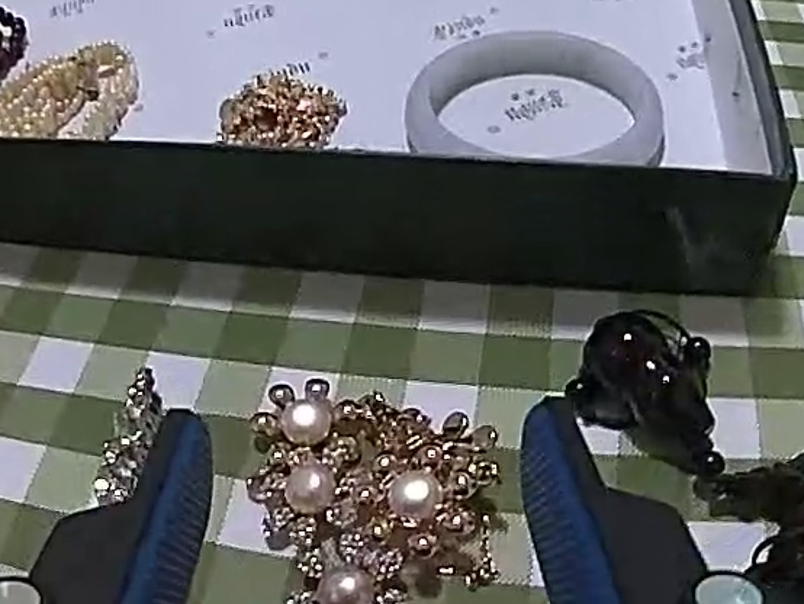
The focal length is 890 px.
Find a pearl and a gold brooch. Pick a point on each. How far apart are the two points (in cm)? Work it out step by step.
Pearl: pixel (343, 588), depth ≈ 14.2 cm
Gold brooch: pixel (375, 497), depth ≈ 15.2 cm
Offset in the image plane ≈ 1.5 cm
Depth offset = 15.2 - 14.2 = 1.0 cm
Straight-line distance = √(offset in the image plane² + depth offset²) = √(1.5² + 1.0²) = 1.8 cm
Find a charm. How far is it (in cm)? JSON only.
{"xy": [642, 379], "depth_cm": 16.4}
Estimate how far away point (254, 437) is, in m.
0.17
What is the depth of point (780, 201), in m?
0.17
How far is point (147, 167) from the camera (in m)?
0.19
